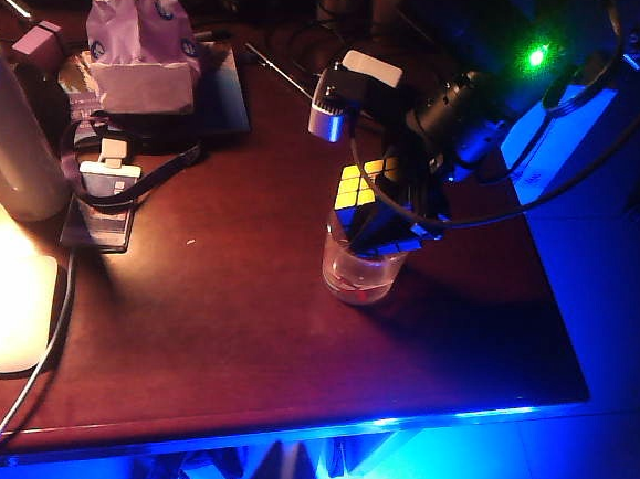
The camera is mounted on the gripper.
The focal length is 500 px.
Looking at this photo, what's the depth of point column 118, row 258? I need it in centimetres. 50.6 cm.
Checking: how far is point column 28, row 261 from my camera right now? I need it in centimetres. 48.7 cm.
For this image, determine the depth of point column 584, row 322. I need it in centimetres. 141.2 cm.
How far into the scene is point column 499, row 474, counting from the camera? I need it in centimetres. 118.1 cm.
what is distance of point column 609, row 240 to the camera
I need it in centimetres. 157.5 cm.
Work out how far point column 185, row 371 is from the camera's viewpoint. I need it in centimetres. 45.3 cm.
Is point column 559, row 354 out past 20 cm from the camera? Yes.
